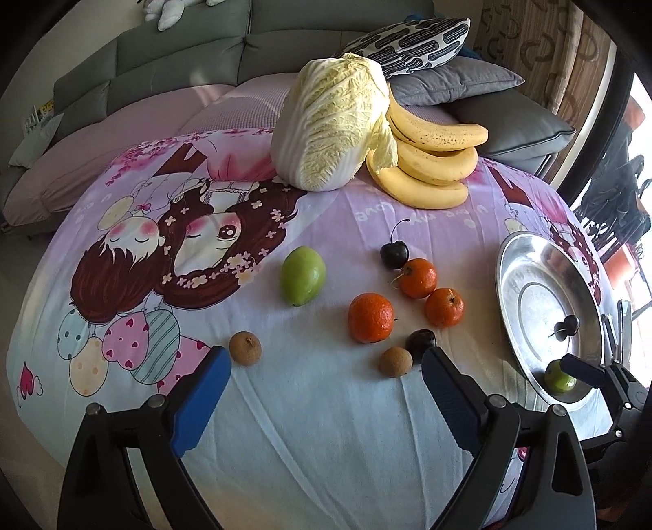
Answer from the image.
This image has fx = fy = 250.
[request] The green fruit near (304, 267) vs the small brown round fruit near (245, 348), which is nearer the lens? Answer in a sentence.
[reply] For the green fruit near (304, 267) versus the small brown round fruit near (245, 348), closer to the camera is the small brown round fruit.
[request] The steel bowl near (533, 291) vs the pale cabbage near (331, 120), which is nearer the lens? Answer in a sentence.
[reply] For the steel bowl near (533, 291) versus the pale cabbage near (331, 120), closer to the camera is the pale cabbage.
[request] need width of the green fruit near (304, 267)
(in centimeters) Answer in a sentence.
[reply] The span of the green fruit near (304, 267) from edge to edge is 3.8 cm.
